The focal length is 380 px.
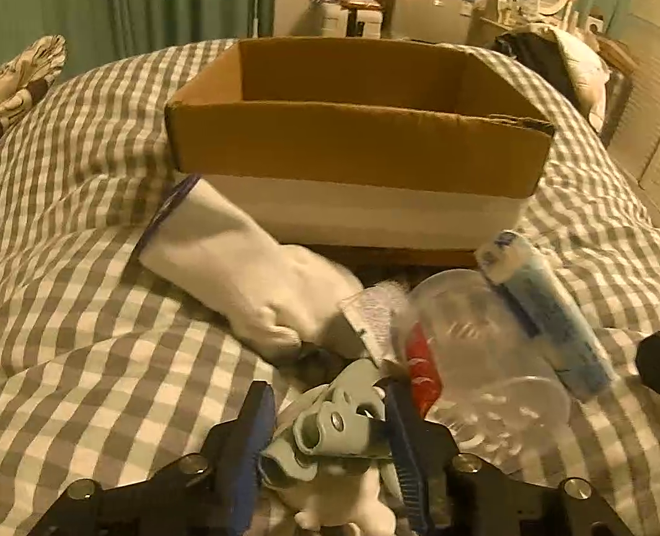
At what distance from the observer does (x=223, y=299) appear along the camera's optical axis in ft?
0.597

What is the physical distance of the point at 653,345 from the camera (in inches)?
3.36

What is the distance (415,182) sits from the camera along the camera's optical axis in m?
0.198

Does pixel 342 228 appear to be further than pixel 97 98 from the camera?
No

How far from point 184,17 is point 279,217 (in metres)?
2.157

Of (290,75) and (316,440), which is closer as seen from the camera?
(316,440)

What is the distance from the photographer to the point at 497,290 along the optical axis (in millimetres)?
133

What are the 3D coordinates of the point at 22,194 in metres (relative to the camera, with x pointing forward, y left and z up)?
(0.272, 0.293, 0.077)

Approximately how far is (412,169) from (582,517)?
0.572 ft

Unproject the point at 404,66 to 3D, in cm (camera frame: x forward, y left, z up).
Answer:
(31.7, -7.0, 19.0)

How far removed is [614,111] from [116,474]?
2.722 metres

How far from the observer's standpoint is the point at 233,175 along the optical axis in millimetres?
196

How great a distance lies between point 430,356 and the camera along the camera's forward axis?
147mm

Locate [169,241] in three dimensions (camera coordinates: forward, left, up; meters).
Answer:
(0.171, 0.077, 0.013)

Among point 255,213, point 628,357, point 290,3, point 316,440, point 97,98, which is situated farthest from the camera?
point 290,3

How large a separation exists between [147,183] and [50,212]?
0.324 feet

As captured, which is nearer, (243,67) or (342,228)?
(342,228)

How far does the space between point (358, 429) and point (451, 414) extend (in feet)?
0.157

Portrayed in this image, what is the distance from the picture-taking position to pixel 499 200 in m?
0.209

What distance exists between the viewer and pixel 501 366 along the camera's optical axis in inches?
5.04

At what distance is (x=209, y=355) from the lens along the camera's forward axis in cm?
16.4

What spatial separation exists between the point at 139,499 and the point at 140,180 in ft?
0.869

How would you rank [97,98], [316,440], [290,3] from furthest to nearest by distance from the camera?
[290,3] > [97,98] > [316,440]
